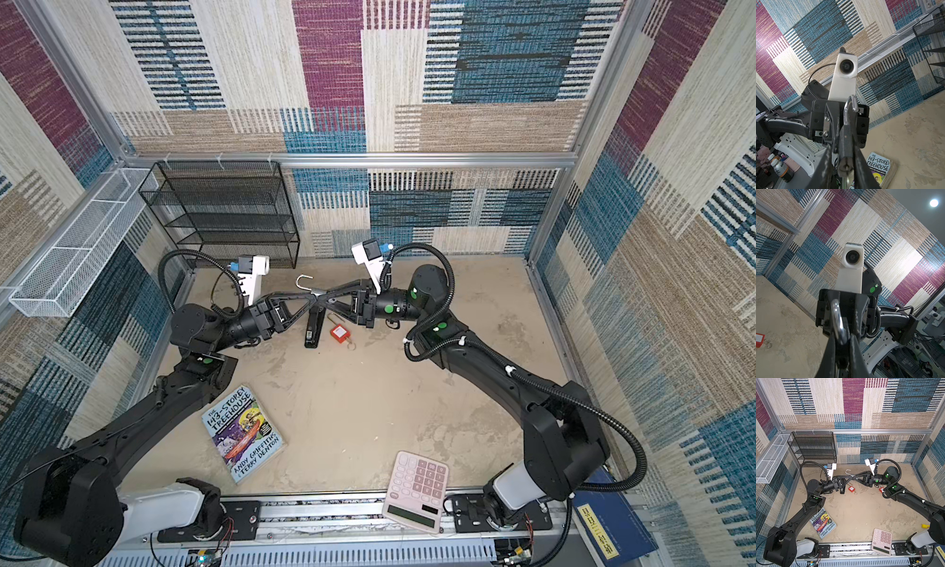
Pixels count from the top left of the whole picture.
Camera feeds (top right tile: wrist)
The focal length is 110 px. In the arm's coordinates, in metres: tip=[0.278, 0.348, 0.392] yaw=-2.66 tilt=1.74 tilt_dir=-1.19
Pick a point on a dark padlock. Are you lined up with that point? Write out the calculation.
Dark padlock: at (846, 143)
Where the gripper would land if lowered straight down: (841, 153)
Error right in the picture ≈ 0.010 m
Error up in the picture ≈ -0.004 m
Picture right, in the arm's axes = (cos(yaw), sin(yaw)) = (cos(-2.66), sin(-2.66)) = (-0.886, -0.463)
Picture up, in the arm's axes = (-sin(yaw), cos(yaw)) = (0.463, -0.886)
Move = error right × picture right + error up × picture up = 0.010 × (-0.886, -0.463) + (-0.004) × (0.463, -0.886) = (-0.011, -0.001) m
New position = tip + move = (0.278, 0.348) + (-0.011, -0.001) = (0.267, 0.347) m
Length of the move = √((-0.011)² + (-0.001)²) = 0.011 m
Lined up (within 0.02 m)? 0.011 < 0.02, so yes
